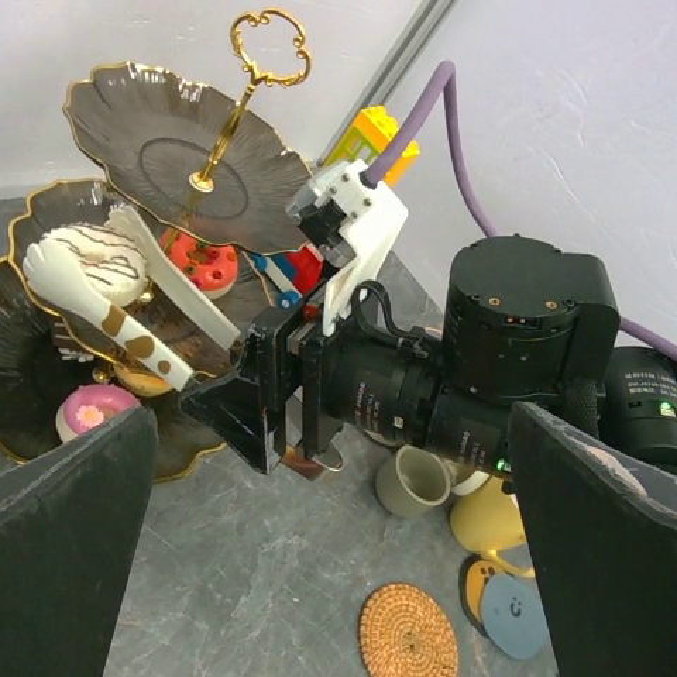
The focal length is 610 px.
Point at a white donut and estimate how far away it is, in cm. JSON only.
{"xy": [109, 254], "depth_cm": 39.2}
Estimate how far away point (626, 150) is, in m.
0.727
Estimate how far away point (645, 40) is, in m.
0.684
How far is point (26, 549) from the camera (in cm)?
8.7
